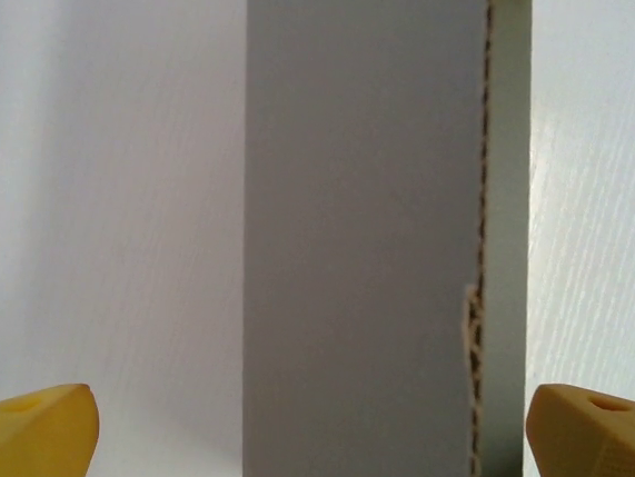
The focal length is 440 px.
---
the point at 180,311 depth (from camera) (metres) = 0.16
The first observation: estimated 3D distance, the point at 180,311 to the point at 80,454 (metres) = 0.08
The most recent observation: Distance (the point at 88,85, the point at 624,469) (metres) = 0.18
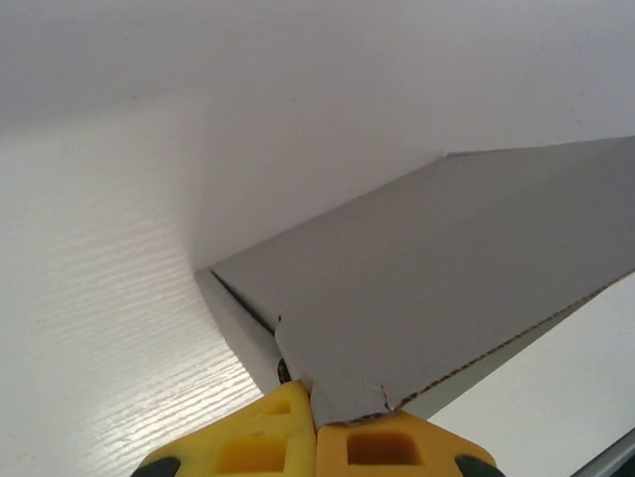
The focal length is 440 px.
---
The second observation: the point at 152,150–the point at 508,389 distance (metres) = 0.27
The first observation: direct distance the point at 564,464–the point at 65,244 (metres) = 0.16
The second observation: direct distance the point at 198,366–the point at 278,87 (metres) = 0.13
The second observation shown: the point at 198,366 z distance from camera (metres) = 0.20
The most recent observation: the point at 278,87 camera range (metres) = 0.20
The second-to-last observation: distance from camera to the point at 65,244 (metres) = 0.16
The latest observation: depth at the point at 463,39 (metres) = 0.24
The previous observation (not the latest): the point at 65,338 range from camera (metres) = 0.16
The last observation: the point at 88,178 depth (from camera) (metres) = 0.17
